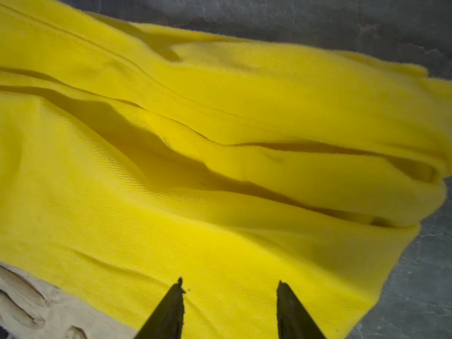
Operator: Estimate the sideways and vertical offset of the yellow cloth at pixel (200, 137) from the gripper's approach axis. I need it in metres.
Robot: Aligning the claw with the yellow cloth at pixel (200, 137) in the tool frame takes 0.019 metres to the left and 0.048 metres up.
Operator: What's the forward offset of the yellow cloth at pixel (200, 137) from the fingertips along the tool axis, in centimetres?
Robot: 8.2 centimetres along the approach axis.
